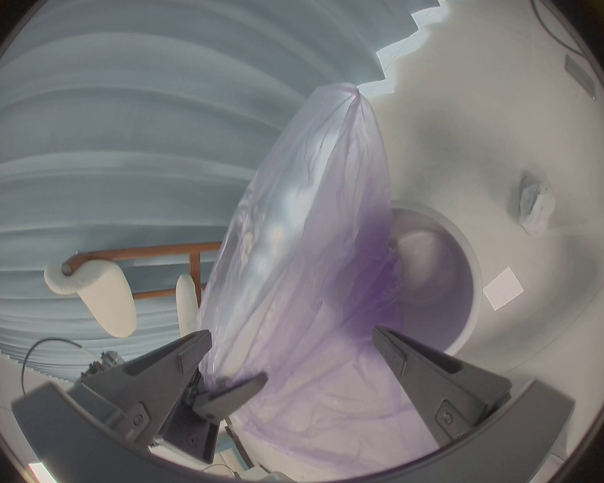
Give me the depth of the point at column 401, row 234. Tell me briefly.
In camera coordinates, the point at column 401, row 234 has a depth of 37.0 cm.
How far off is the point at column 419, row 174 from whoever took this picture? Tell me briefly.
The camera is separated from the point at column 419, row 174 by 34.7 cm.
Is the point at column 410, row 132 more distant from the camera than 10 cm? True or false?
True
The point at column 161, row 172 — depth? Tell me briefly.
Looking through the camera, the point at column 161, row 172 is about 32.6 cm away.
Is the point at column 409, row 306 at a shallower depth than the point at column 152, row 275? True or false?
True
Looking at this photo, what's the depth of the point at column 430, row 297? Tell me briefly.
Looking through the camera, the point at column 430, row 297 is about 33.2 cm away.
Please compute the straight-line distance between the point at column 401, row 234 and the point at column 410, row 132. Tell me briefly.
Straight-line distance, the point at column 401, row 234 to the point at column 410, row 132: 25.1 cm.
